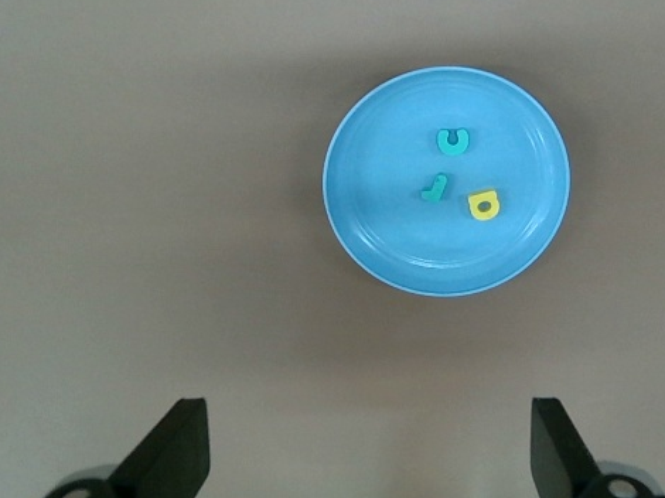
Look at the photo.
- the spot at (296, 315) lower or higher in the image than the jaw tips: higher
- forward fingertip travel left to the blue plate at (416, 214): 30.6 cm
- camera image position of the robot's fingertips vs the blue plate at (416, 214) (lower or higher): lower
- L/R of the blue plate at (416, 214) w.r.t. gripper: right
